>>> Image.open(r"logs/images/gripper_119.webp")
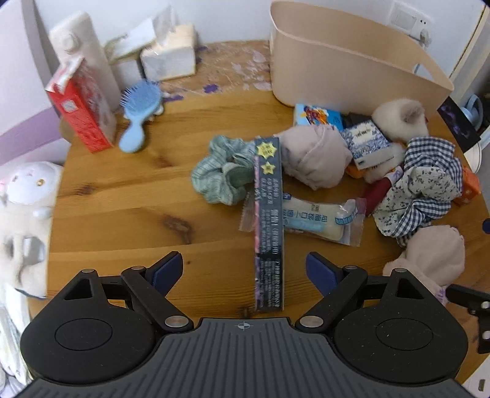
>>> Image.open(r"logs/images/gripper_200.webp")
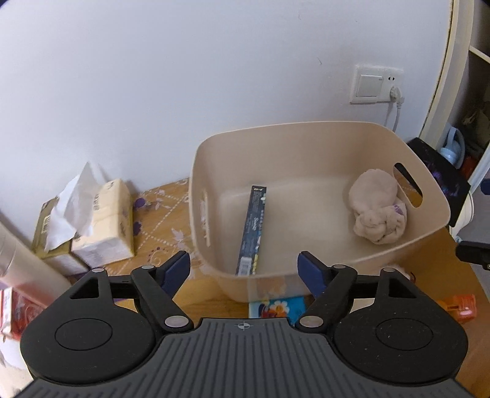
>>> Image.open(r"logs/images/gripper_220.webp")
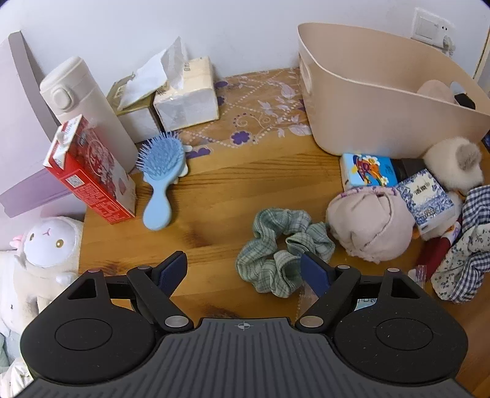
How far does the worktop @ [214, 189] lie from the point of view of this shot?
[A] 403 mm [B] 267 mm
B
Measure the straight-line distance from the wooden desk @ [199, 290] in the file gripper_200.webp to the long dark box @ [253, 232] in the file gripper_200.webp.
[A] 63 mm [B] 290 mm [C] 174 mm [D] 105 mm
D
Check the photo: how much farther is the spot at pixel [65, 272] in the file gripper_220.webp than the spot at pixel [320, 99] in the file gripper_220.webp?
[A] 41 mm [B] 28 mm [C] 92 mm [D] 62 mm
C
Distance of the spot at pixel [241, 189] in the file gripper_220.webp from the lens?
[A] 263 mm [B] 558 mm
A
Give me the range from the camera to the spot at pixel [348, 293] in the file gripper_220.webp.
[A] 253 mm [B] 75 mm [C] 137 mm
B
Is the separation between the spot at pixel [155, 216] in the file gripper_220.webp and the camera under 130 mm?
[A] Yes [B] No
B
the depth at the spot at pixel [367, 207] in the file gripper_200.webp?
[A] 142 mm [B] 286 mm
B
